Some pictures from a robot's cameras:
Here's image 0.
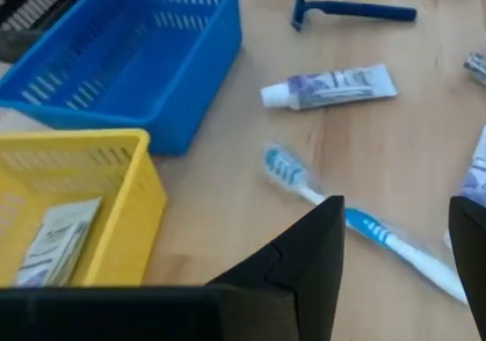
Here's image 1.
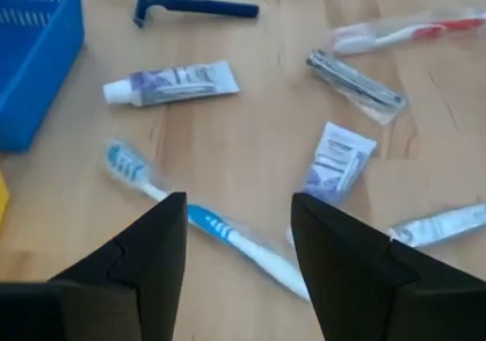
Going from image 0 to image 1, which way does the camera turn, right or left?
right
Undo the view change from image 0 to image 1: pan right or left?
left
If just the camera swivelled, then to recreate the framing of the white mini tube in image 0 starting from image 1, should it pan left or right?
left
